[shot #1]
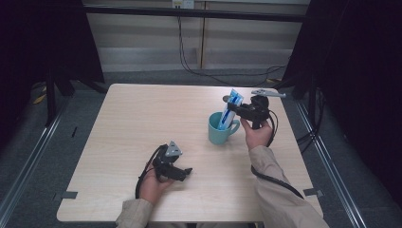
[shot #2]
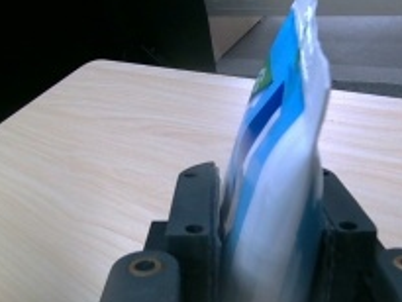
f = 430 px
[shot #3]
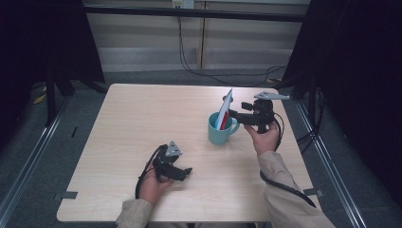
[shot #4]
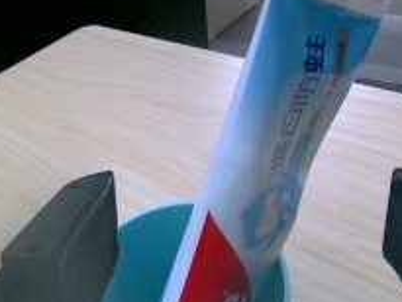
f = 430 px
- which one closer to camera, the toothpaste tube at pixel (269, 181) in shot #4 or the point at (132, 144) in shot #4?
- the toothpaste tube at pixel (269, 181) in shot #4
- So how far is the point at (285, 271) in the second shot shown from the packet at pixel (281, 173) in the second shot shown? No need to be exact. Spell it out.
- two centimetres
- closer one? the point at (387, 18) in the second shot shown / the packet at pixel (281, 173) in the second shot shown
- the packet at pixel (281, 173) in the second shot shown
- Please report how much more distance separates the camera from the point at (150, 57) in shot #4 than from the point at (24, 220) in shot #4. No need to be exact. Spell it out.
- nineteen centimetres
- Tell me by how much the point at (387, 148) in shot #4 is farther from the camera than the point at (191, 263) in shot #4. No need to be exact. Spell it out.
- nineteen centimetres
